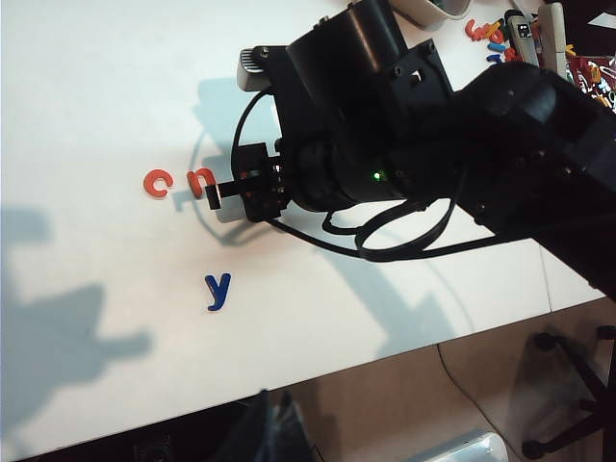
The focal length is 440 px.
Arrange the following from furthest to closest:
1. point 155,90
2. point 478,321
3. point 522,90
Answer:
1. point 478,321
2. point 155,90
3. point 522,90

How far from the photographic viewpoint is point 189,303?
386 mm

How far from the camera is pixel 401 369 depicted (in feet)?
4.615

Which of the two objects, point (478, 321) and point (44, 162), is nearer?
point (44, 162)

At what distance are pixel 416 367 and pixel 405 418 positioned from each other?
0.160 metres

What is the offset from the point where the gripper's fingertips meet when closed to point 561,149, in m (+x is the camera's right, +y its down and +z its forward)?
(0.106, -0.071, 0.079)

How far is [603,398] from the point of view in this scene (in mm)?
1561

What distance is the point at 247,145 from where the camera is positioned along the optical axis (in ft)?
1.117

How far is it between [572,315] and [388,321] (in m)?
1.695

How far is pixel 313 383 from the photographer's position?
1.263 m

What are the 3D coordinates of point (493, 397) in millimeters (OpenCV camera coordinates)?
(633, 590, 1571)

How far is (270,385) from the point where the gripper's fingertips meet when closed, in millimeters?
334

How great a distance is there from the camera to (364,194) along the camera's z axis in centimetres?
27.4

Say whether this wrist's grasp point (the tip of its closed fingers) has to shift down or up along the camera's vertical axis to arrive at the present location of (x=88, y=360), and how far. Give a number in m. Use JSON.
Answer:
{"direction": "down", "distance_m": 0.063}

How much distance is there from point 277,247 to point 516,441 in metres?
1.579

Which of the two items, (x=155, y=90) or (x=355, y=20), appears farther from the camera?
(x=155, y=90)

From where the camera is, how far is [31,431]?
322 mm

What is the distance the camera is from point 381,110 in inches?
9.00

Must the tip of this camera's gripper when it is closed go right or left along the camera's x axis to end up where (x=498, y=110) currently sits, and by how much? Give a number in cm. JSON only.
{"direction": "right", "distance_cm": 8.3}

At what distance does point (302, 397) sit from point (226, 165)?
0.983m

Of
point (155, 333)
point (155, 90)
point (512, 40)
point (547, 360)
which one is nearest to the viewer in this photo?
point (155, 333)

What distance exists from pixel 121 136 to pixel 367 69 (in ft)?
0.818

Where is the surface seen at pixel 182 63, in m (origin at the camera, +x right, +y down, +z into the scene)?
(-0.126, -0.159, 0.413)

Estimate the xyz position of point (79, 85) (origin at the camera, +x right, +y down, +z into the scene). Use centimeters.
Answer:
(-19.9, -12.3, 36.9)

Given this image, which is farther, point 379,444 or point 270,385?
point 379,444

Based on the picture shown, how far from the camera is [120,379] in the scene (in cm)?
35.4

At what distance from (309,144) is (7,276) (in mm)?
247
